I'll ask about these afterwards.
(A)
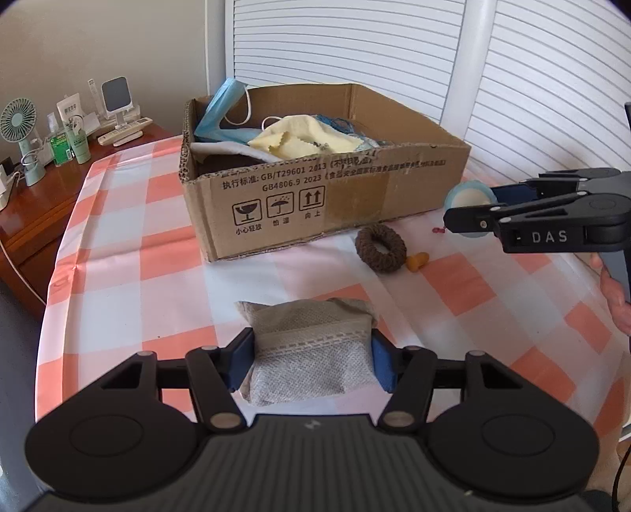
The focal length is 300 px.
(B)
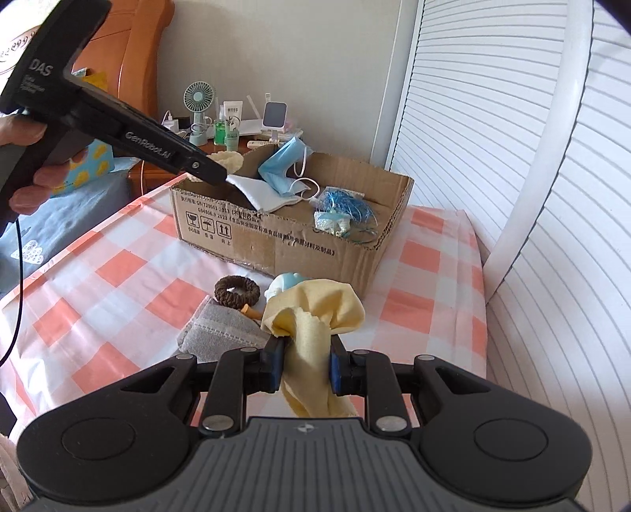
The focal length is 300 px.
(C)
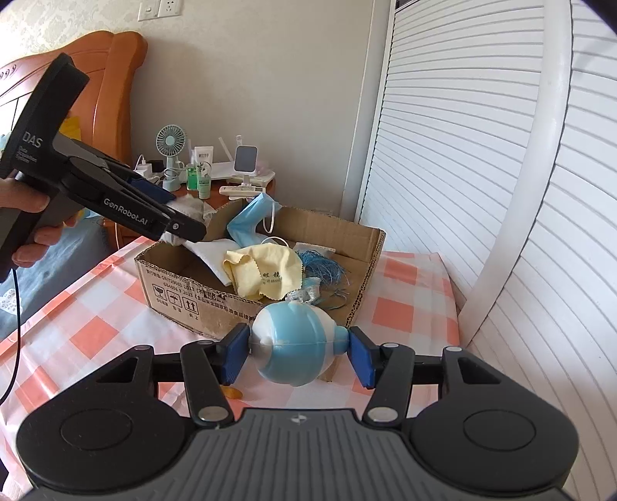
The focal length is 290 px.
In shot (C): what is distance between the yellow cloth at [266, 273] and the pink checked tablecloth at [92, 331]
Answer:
9.6 in.
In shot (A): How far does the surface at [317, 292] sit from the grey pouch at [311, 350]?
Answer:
3.3 in.
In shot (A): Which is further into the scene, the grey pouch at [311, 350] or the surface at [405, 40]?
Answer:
The surface at [405, 40].
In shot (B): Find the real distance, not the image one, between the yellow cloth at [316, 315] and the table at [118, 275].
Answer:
10.9 in.
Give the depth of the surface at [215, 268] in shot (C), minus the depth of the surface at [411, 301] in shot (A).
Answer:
5.2 in.
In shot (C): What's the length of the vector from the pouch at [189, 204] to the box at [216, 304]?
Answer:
3.9 in.
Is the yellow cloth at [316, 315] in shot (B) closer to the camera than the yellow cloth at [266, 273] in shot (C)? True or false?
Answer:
True.
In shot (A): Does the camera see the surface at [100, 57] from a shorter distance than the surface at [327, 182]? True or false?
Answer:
False.
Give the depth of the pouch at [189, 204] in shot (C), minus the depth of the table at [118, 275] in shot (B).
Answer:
-1.9 in.
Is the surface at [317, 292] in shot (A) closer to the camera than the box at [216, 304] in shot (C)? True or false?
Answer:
True.
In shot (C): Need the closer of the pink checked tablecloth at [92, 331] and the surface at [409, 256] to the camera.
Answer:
The pink checked tablecloth at [92, 331].
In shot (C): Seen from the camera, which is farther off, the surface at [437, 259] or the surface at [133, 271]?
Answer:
The surface at [437, 259].
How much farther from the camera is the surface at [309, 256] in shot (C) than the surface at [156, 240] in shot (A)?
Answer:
6.3 in.
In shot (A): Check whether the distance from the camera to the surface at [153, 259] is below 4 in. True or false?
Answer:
False.
